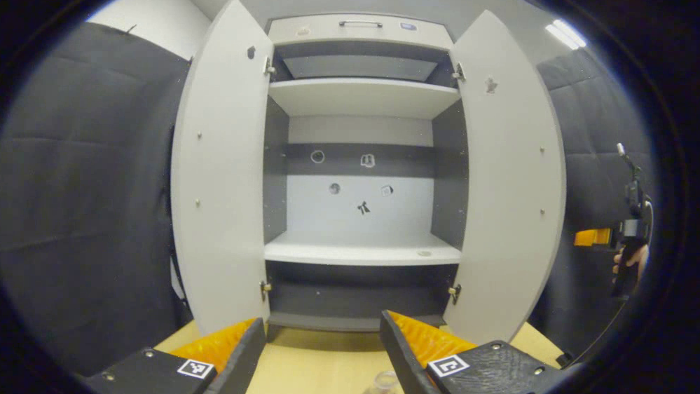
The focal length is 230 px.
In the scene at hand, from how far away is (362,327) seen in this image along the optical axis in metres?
0.487

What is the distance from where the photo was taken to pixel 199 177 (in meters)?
0.253

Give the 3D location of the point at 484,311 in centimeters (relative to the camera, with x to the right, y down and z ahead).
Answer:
(28.8, 25.3, 34.0)

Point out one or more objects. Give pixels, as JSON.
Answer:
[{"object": "table", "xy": [301, 385]}]

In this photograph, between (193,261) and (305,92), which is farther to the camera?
(305,92)

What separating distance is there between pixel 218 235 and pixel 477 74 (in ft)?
2.082

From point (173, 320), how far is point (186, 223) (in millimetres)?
1120

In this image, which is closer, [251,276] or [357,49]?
[251,276]

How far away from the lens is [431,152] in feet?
2.408

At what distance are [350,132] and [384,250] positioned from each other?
44.7 cm

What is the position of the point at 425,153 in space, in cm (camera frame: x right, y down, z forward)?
(26.5, -17.1, 73.5)

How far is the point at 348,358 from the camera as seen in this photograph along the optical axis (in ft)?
1.540

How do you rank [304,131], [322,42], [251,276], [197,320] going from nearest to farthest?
[197,320] < [251,276] < [322,42] < [304,131]

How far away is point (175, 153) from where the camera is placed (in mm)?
209

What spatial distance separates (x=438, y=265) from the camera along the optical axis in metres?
0.625

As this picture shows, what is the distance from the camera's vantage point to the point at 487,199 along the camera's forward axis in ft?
1.351

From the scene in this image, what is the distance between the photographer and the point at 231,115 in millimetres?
324

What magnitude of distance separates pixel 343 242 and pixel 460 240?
325mm
